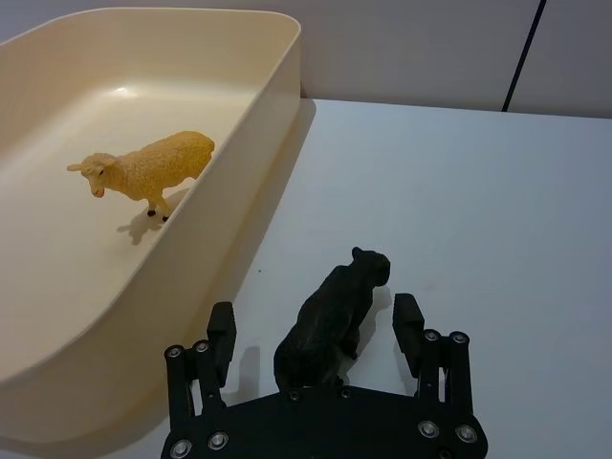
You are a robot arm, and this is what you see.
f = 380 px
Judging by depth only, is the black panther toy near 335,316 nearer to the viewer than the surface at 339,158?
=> yes
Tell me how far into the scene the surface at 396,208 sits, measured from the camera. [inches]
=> 10.9
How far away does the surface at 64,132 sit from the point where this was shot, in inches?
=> 14.2
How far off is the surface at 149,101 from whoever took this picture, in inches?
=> 15.7
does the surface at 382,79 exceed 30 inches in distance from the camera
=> no
